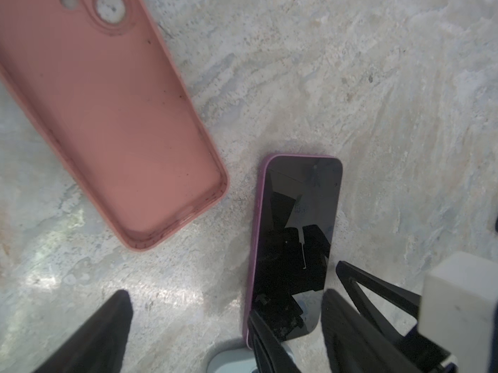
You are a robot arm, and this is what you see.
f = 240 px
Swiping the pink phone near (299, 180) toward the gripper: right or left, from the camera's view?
left
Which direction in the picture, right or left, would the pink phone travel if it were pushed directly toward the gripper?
left
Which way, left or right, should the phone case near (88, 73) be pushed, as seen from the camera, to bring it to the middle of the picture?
right
